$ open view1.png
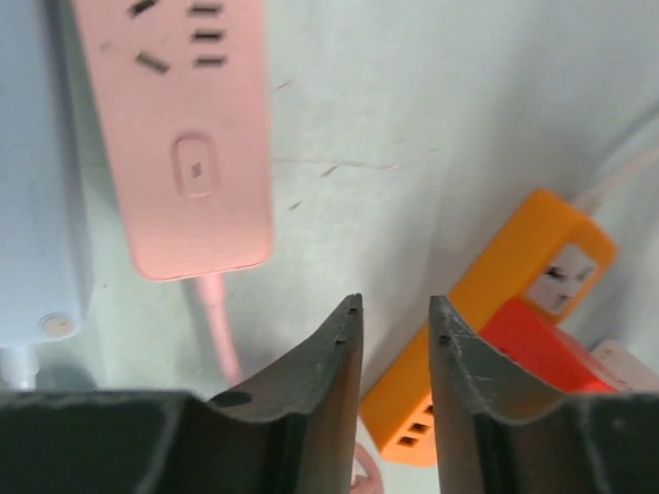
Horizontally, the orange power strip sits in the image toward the right.
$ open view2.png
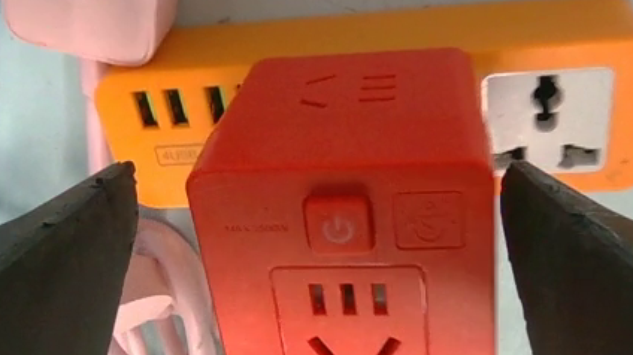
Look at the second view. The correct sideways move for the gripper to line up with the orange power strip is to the left.
